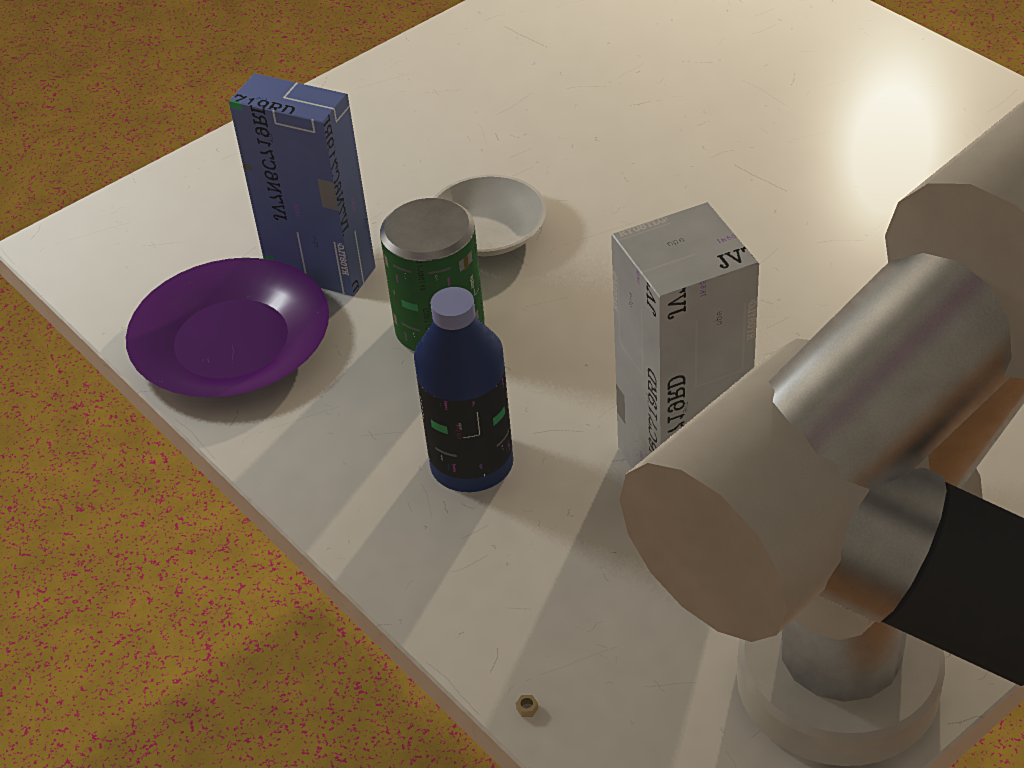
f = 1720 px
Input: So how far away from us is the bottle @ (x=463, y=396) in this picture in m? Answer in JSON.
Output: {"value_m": 1.21}
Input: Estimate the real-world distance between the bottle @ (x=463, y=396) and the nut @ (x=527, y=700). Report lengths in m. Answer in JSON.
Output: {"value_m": 0.22}
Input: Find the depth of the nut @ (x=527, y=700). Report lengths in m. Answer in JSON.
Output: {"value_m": 1.14}
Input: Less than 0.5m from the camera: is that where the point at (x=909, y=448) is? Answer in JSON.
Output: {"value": false}
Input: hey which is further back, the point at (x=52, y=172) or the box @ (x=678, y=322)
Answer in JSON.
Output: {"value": "point at (x=52, y=172)"}
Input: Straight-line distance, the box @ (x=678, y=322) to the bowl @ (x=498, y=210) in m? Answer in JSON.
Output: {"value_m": 0.41}
